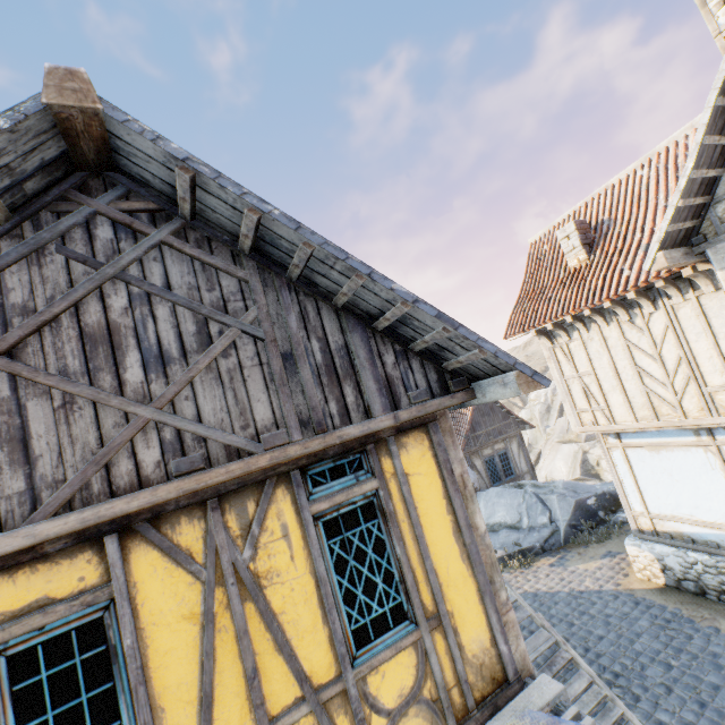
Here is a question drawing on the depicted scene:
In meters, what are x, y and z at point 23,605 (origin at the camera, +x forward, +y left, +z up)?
(2.45, 2.29, -1.64)

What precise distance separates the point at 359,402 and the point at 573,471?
4010 cm

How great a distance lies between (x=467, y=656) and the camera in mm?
3594

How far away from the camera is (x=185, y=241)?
3.24 meters

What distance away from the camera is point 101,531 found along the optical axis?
8.77ft

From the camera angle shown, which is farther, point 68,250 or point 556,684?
point 556,684

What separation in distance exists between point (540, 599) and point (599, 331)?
727cm

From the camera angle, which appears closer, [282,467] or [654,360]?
[282,467]

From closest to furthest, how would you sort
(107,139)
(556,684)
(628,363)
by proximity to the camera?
(107,139) → (556,684) → (628,363)

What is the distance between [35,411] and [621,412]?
10372mm

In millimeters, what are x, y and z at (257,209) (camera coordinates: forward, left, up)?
(2879, 832, 1219)

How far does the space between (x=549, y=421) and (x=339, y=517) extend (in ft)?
148

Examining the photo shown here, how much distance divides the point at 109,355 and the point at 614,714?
7720 mm

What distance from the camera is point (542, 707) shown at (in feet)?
11.1

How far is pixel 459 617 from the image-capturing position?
366cm

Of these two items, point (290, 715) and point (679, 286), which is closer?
point (290, 715)

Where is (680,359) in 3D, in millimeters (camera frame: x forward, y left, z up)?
(7234, -6341, 57)

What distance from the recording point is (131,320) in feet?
9.56

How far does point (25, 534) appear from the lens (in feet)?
7.61

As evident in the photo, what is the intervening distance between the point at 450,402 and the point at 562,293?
717 cm

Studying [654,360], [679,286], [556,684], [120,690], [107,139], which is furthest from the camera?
[654,360]

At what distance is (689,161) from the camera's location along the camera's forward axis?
5074mm

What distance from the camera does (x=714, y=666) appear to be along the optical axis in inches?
257
